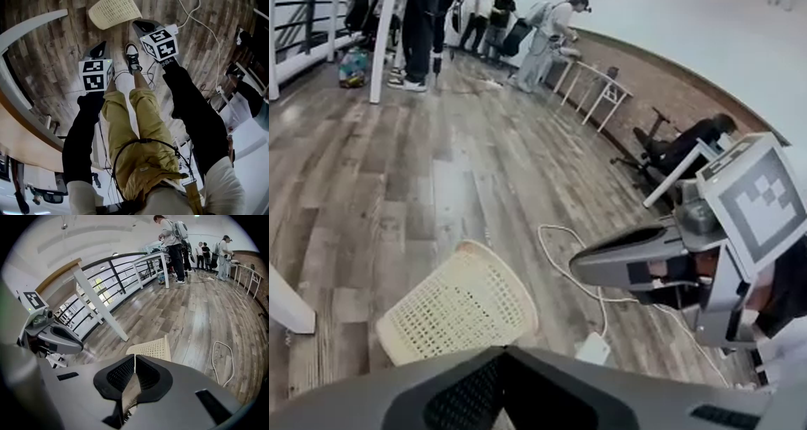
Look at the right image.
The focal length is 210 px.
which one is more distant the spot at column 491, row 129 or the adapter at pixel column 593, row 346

spot at column 491, row 129

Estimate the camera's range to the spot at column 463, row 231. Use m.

0.710

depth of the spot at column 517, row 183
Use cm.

110.7

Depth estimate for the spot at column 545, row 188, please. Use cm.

121.1

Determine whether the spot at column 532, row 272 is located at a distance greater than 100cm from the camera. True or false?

False

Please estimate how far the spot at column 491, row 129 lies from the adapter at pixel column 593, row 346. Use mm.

1428

